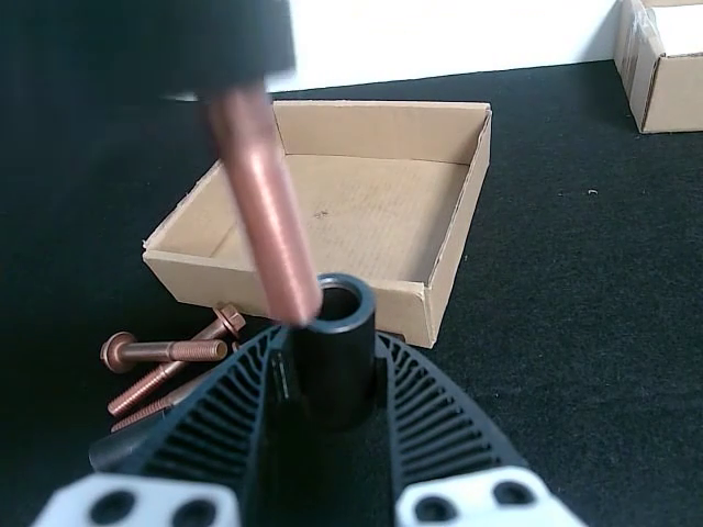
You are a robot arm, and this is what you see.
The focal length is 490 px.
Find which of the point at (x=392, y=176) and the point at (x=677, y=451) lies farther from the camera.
The point at (x=392, y=176)
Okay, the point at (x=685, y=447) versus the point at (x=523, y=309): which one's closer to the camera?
The point at (x=685, y=447)
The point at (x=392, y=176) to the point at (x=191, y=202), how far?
Roughly 5.1 inches
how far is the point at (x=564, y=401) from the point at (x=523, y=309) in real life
Roughly 2.0 inches
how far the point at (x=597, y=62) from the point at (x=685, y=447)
Roughly 12.5 inches
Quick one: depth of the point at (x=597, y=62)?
Roughly 15.5 inches
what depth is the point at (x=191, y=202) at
Roughly 11.7 inches
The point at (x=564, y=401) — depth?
Roughly 8.2 inches
